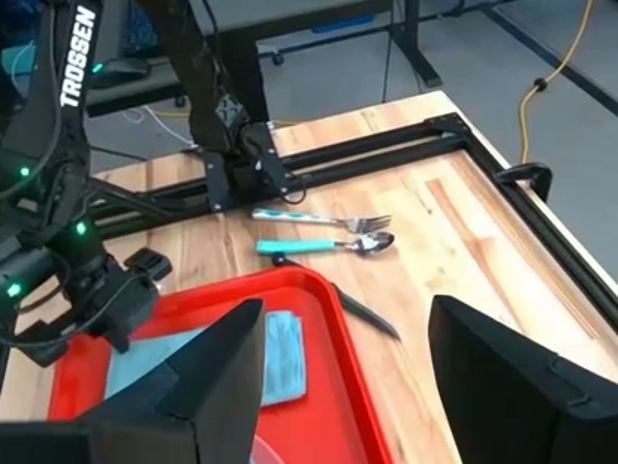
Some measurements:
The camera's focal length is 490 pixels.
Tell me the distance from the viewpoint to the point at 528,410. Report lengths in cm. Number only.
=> 6.6
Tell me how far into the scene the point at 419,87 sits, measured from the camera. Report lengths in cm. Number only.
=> 249.7
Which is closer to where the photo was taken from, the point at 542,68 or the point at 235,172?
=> point at 235,172
